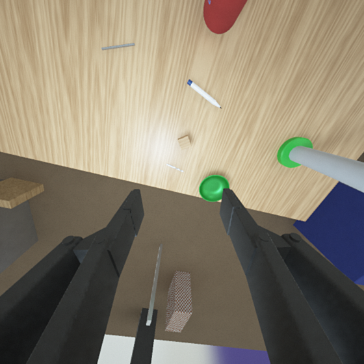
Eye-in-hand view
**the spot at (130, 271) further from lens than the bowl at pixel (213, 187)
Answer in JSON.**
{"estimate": true}

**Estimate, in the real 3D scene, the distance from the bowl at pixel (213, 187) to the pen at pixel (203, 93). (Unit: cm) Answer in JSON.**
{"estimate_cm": 27.9}

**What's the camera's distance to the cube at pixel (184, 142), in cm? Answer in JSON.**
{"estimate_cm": 37.9}

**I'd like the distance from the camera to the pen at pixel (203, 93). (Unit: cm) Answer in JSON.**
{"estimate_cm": 34.6}

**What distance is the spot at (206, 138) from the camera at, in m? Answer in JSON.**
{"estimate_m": 0.403}

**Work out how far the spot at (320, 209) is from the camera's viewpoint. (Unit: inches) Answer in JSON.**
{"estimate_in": 55.7}

